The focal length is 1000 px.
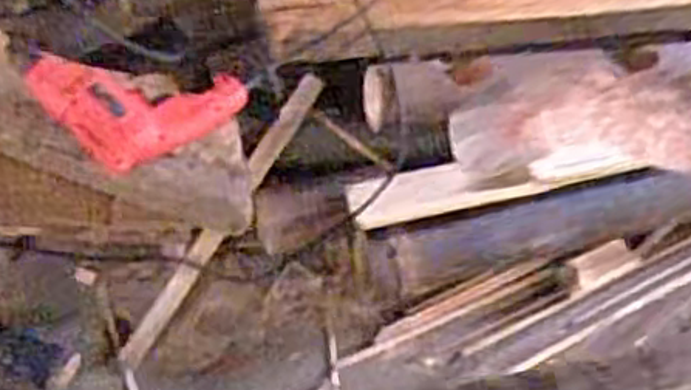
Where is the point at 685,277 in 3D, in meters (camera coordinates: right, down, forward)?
(0.405, 0.098, 1.263)

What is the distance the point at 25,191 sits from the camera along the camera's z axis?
3.506 feet

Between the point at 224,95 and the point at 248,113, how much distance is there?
4.1 centimetres

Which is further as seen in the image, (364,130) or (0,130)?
(364,130)

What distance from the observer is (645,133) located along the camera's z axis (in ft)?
1.920

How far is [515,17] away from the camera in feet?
4.109

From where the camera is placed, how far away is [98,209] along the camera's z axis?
107.5 centimetres

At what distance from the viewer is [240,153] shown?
3.578ft

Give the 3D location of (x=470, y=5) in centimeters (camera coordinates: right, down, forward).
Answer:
(15.4, -23.4, 125.4)

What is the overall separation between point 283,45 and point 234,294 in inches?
11.80

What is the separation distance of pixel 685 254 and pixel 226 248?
22.05 inches

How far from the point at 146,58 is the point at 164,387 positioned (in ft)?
1.275

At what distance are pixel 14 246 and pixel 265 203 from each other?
29.1cm

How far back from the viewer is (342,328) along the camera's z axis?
46.65 inches

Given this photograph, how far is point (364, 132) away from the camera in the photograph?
120.0cm

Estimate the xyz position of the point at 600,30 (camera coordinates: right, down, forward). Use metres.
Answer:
(0.312, -0.204, 1.270)

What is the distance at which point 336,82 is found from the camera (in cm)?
117.4

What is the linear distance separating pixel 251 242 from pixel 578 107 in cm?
58.7

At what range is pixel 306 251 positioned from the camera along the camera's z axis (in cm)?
117.4

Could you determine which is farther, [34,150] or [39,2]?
[39,2]

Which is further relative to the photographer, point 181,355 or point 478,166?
point 181,355

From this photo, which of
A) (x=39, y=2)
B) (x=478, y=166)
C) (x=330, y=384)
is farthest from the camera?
(x=39, y=2)

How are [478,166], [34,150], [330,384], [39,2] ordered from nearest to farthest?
1. [478,166]
2. [34,150]
3. [330,384]
4. [39,2]
